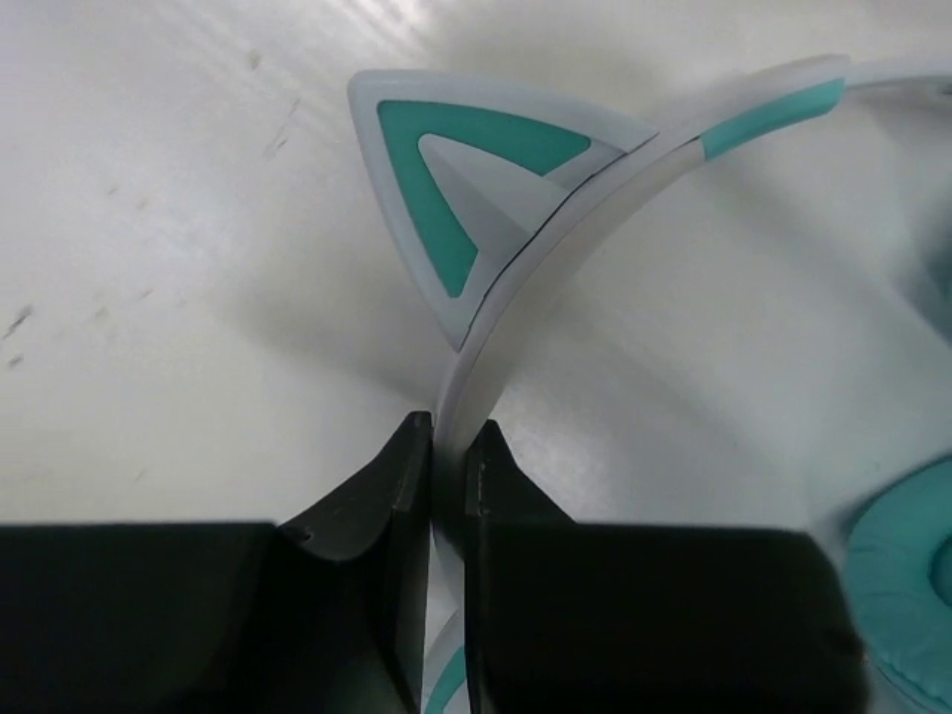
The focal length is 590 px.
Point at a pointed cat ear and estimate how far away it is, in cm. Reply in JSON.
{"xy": [473, 159], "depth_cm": 10.3}
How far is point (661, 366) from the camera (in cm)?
15.7
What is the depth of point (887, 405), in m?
0.17
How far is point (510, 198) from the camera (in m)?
0.11
